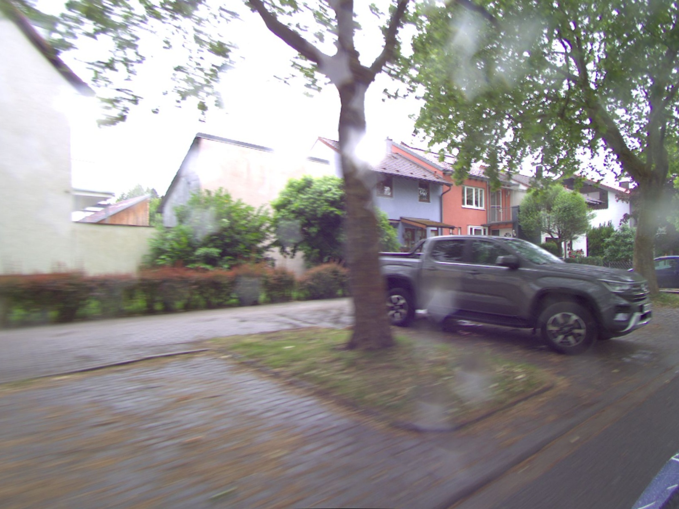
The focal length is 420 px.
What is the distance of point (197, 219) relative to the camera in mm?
15554

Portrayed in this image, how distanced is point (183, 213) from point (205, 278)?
6.80 m

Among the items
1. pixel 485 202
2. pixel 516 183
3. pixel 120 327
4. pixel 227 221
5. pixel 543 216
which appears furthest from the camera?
pixel 516 183

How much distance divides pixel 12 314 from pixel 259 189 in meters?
12.1

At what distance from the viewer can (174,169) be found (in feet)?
62.1

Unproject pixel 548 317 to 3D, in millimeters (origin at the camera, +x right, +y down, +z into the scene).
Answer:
(3199, 920, 6407)

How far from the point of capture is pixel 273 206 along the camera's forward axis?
16377 millimetres

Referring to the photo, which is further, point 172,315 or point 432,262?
point 172,315

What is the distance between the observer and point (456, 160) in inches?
565

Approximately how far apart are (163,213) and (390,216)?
1205 centimetres

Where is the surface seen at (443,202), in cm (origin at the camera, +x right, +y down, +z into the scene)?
(670, -326, 2703)

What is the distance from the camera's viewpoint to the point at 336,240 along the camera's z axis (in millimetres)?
16780

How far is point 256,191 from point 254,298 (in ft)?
28.7

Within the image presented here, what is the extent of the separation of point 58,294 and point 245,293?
4.11 m

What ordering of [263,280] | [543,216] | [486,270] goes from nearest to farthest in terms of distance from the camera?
1. [486,270]
2. [263,280]
3. [543,216]

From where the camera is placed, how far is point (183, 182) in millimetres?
18746

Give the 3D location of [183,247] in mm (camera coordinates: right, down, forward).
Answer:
(-5458, -242, 14904)

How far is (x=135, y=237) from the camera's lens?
51.5 feet

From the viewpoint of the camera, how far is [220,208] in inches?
615

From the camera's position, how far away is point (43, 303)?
8.46 meters

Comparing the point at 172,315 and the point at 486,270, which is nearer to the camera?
the point at 486,270

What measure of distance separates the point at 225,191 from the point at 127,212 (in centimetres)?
2043
